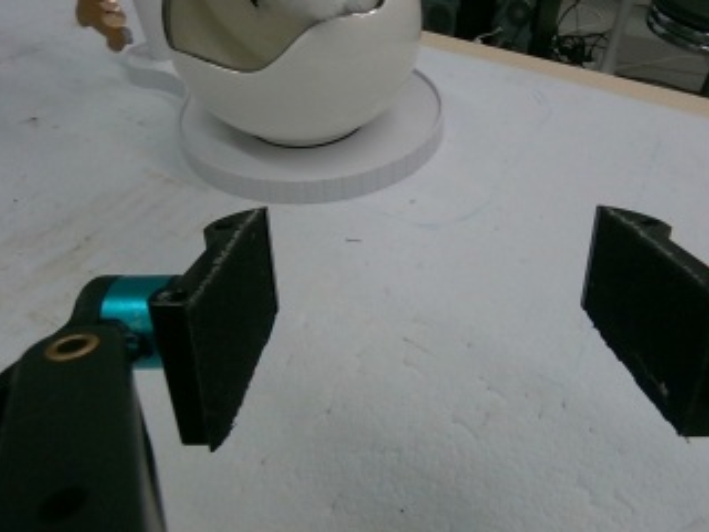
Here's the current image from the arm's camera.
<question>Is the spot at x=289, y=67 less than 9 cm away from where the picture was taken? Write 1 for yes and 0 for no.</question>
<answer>0</answer>
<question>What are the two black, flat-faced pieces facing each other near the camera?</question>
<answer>They are the jaws of a gripper.</answer>
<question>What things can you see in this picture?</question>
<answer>Black gripper jaws, a rounded cream object, a round white base, a white tabletop, some cables</answer>
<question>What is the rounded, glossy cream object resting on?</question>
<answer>It is resting on a round, flat white base.</answer>
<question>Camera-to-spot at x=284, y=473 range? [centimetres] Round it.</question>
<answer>Estimated at 16 cm.</answer>
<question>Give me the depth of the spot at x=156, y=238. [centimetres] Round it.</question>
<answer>The depth is 25 cm.</answer>
